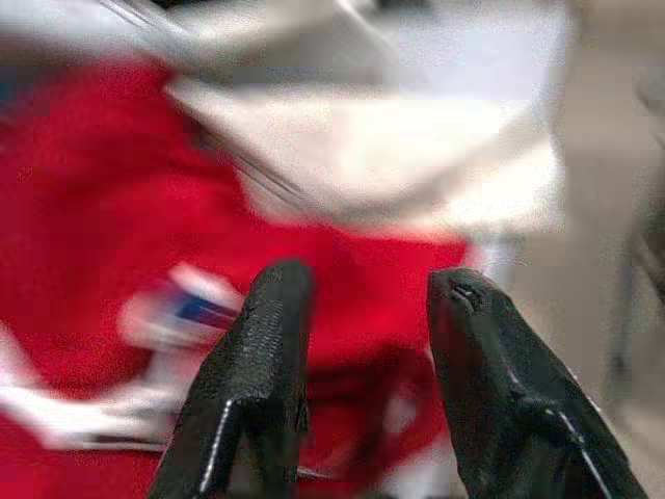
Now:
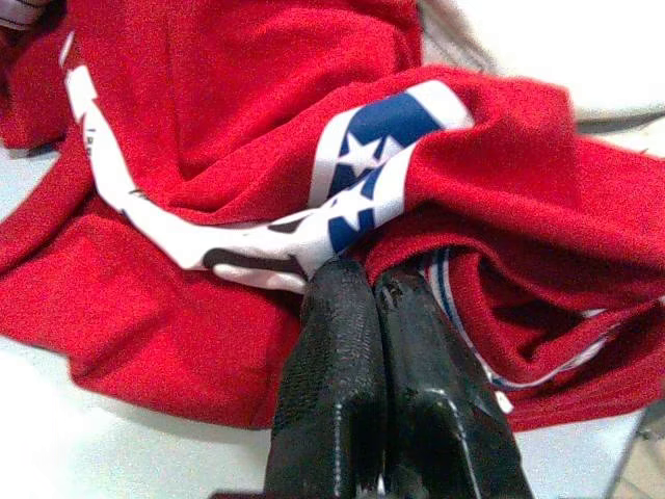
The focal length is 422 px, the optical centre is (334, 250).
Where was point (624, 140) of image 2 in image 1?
[435, 219]
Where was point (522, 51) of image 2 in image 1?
[336, 177]
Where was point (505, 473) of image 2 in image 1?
on the gripper
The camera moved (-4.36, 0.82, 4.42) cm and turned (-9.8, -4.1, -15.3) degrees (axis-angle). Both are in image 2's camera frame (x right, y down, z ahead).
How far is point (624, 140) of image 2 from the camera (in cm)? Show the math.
Same point in image 1: (435, 219)
Lens distortion: small
Without the rotation = (435, 219) rotated by (9.8, 4.1, 15.3) degrees = (485, 178)
Parallax in x = 485 − 624 = -139 px
Pixels from centre = 485 − 334 = 151 px
Depth = (focal length × move right − pixels from centre × move ahead) / parallax = (422 × (-4.36) − 151 × 4.42) / (-139) = (-1839.92 − 667.42) / (-139) = -2507.34 / (-139) = 18.0 cm
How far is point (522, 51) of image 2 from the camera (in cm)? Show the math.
Same point in image 1: (336, 177)
Lens distortion: small
Without the rotation = (336, 177) rotated by (9.8, 4.1, 15.3) degrees = (397, 107)
Parallax in x = 397 − 522 = -125 px
Pixels from centre = 397 − 334 = 63 px
Depth = (focal length × move right − pixels from centre × move ahead) / parallax = (422 × (-4.36) − 63 × 4.42) / (-125) = (-1839.92 − 278.46) / (-125) = -2118.38 / (-125) = 16.9 cm
